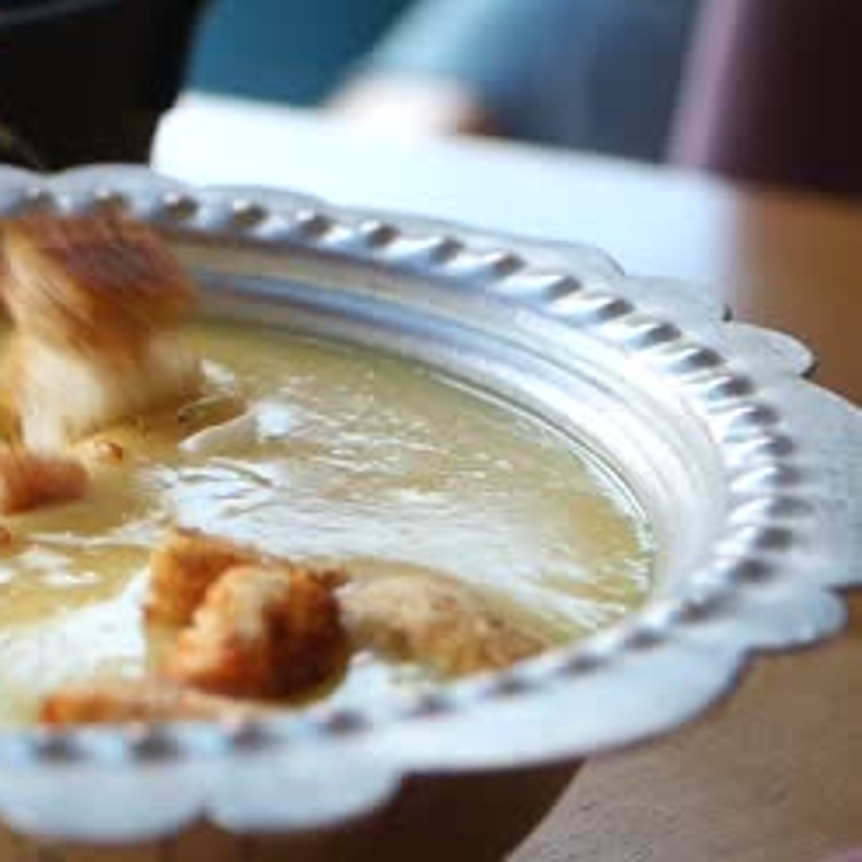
Q1. open gripper how much for the falling crouton at <92, 326>? [inches] Answer in a sentence.
A1. Edge to edge, the falling crouton at <92, 326> spans 0.8 in.

Q2. Let me check the distance from the creamy yellow soup at <71, 574> to the falling crouton at <92, 326>. [inches] Answer in a sentence.
A2. A straight line from the creamy yellow soup at <71, 574> to the falling crouton at <92, 326> would be 1.4 in long.

Q3. Along the viewing direction, how far away is the creamy yellow soup at <71, 574>? [inches] Answer in a sentence.
A3. The picture puts the creamy yellow soup at <71, 574> at a depth of 17.3 in.

Q4. How far off is the falling crouton at <92, 326> from whoever took this picture? [inches] Answer in a sentence.
A4. The estimated depth of the falling crouton at <92, 326> from the camera is 18.3 in.

